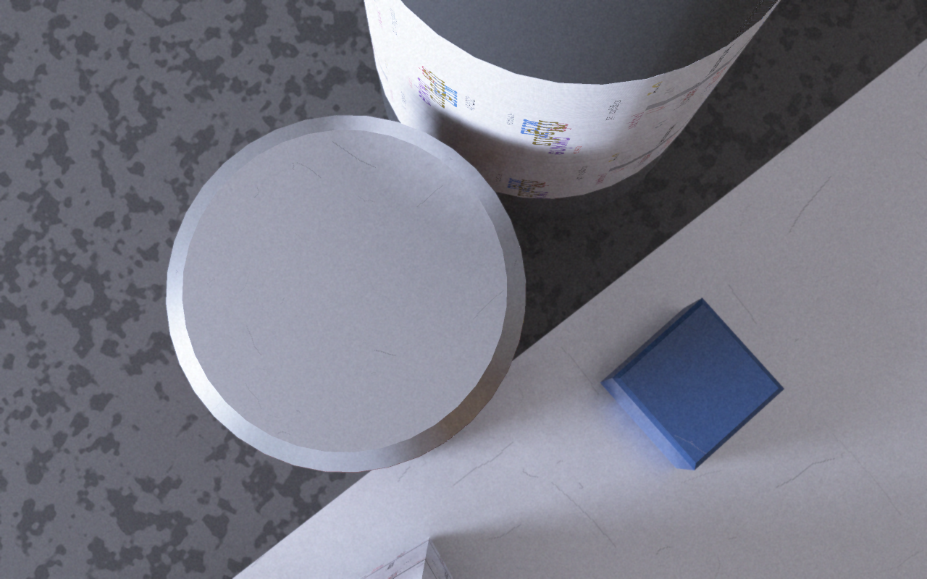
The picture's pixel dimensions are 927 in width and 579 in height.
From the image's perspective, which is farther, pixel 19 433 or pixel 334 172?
pixel 19 433

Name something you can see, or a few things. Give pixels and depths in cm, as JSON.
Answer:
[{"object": "cube", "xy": [692, 386], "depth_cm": 36.3}]

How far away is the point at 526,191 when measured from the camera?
35.1 centimetres

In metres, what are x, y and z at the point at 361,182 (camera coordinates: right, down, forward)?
(-0.021, -0.022, 0.289)

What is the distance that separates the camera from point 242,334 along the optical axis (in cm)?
28.5

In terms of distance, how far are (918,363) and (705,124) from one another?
0.296ft

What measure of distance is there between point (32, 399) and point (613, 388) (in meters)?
0.161

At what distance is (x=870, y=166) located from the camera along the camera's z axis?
40.2 centimetres

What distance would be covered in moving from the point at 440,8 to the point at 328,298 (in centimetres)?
7.7

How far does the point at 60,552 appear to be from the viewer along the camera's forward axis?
0.388 m

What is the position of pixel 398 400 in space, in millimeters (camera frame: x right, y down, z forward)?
(-13, 22, 284)

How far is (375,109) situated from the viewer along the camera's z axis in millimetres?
403

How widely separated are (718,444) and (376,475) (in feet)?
0.312

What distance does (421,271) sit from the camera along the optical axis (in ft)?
0.941

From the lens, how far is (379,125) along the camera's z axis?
292mm

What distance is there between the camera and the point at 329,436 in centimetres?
28.3

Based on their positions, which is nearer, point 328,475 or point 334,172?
point 334,172

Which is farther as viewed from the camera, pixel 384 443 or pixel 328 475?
pixel 328 475
